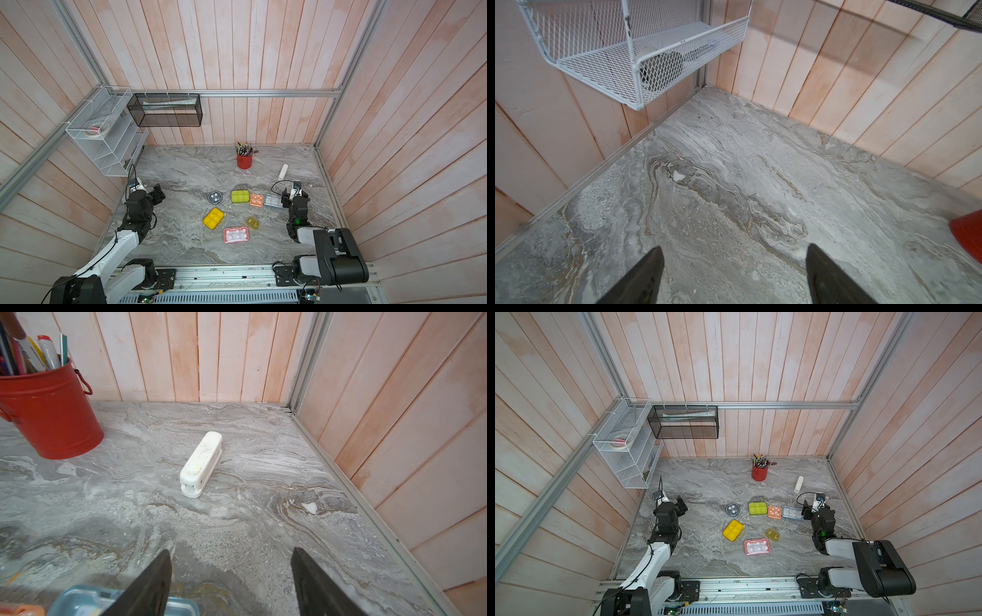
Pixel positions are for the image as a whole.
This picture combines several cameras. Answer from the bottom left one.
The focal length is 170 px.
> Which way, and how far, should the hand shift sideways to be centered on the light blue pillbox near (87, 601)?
125 mm to the left, more or less.
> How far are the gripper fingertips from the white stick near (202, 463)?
About 155 mm straight-line.
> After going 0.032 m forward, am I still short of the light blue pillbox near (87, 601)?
No
